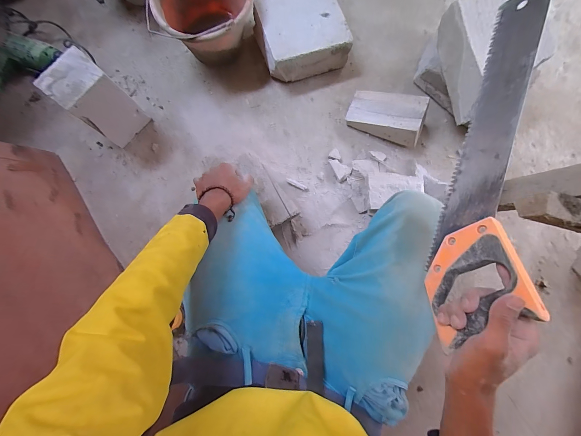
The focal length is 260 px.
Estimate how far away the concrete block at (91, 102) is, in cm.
67.4
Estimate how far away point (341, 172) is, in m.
0.742
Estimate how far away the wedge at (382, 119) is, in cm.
74.6
